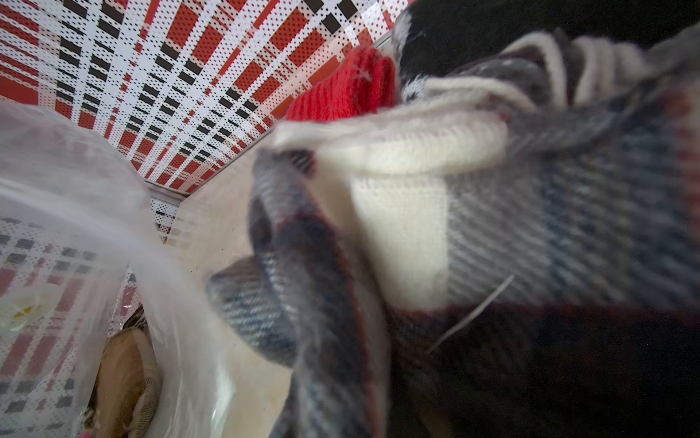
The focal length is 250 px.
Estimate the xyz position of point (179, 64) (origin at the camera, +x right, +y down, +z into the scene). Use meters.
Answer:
(-0.279, -0.229, 0.396)

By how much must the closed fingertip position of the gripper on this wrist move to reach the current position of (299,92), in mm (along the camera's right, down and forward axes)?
(-91, -252, 335)

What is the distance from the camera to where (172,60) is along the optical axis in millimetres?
391

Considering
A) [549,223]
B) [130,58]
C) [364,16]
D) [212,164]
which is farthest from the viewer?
[212,164]

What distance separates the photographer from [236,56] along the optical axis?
1.257 ft

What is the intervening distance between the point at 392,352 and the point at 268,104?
1.566 feet

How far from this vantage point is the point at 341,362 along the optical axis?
62 millimetres

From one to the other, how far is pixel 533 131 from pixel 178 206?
910mm

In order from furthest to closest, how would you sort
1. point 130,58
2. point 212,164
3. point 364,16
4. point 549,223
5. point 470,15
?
point 212,164, point 130,58, point 364,16, point 470,15, point 549,223

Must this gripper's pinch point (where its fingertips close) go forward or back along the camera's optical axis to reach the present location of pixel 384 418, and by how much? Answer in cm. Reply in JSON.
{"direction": "back", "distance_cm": 3.9}

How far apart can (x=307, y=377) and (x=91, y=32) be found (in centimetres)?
55.1

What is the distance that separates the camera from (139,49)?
0.38 meters

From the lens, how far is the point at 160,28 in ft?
1.15

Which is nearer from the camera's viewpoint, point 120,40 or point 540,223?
point 540,223

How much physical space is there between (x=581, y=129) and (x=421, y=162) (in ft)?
0.11

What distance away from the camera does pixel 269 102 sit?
0.46 metres

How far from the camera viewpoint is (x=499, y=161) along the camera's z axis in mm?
56

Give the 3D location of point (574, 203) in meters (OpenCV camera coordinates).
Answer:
(0.047, -0.002, 0.052)

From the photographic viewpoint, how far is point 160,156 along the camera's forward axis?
0.60 meters

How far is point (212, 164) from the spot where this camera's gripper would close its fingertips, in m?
0.67

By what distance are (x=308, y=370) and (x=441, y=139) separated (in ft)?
0.21

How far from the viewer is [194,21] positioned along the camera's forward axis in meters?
0.34

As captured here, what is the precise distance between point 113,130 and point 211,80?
30.6 cm

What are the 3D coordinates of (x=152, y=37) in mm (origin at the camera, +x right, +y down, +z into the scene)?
(-293, -245, 359)

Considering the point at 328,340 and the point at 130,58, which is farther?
the point at 130,58

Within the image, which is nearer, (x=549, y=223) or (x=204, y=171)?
(x=549, y=223)

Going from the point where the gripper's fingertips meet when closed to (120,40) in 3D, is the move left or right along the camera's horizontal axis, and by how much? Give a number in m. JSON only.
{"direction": "left", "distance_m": 0.346}
